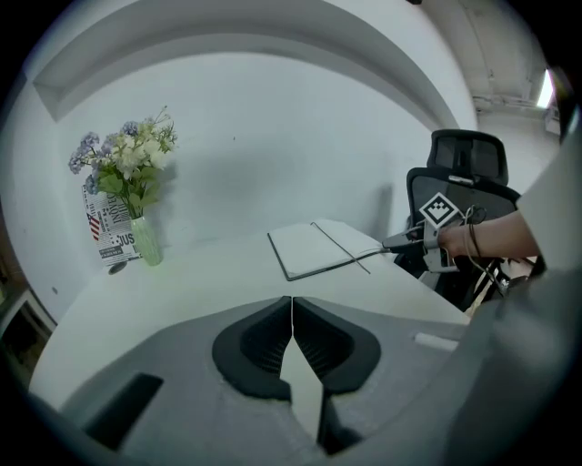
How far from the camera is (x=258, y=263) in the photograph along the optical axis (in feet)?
0.95

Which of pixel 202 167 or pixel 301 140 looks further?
pixel 301 140

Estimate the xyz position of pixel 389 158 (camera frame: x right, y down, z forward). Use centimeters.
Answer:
(45.9, -34.2, 52.3)

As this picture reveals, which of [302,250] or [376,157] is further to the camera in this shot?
[376,157]

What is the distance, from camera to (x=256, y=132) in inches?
12.83

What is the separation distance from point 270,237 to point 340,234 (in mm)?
203

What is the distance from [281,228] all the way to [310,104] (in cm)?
41.1

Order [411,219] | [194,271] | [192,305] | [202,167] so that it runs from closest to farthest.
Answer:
[192,305] → [194,271] → [202,167] → [411,219]

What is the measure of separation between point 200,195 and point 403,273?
1.751 feet

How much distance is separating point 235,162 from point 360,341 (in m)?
0.42

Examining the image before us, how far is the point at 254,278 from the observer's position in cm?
24.8

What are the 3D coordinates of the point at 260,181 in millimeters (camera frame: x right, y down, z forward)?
(-92, -145, 382)

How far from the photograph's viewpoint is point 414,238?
0.25 meters

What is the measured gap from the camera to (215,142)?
0.981ft

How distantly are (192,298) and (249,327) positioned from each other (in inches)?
8.35

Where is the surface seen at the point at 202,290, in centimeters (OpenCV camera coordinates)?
(-16.4, 10.9, 21.4)

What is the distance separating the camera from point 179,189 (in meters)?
0.31

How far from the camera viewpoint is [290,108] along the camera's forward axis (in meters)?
0.33

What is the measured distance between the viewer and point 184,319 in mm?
157

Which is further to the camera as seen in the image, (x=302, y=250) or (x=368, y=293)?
(x=302, y=250)

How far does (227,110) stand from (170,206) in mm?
306

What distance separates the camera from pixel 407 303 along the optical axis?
6.77 inches

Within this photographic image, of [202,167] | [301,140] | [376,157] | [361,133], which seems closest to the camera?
[202,167]
